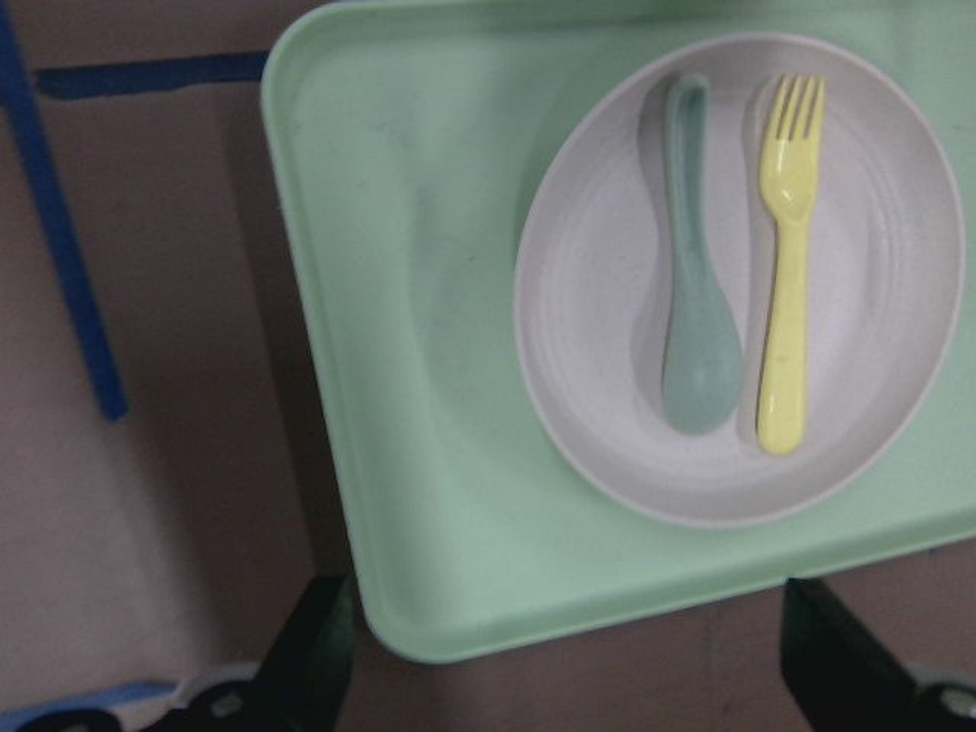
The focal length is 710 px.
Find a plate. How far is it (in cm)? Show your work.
Location: (886, 227)
Endpoints: (648, 512), (828, 44)
Size in the image = √((828 - 648)² + (512 - 44)²) = 501 px
Physical size ≈ 20.4 cm
Depth = focal length × physical size / size in the image = 710 × 20.4 / 501 = 28.9 cm
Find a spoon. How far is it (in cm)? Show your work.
Location: (703, 351)
Endpoints: (702, 77), (702, 432)
Size in the image = 432 - 77 = 355 px
Physical size ≈ 14.9 cm
Depth = focal length × physical size / size in the image = 710 × 14.9 / 355 = 29.8 cm
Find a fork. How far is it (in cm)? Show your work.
Location: (790, 144)
Endpoints: (772, 452), (795, 76)
Size in the image = √((795 - 772)² + (452 - 76)²) = 377 px
Physical size ≈ 16.0 cm
Depth = focal length × physical size / size in the image = 710 × 16.0 / 377 = 30.1 cm
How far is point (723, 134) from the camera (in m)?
0.290
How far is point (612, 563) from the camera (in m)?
0.327
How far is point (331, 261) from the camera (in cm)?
26.7
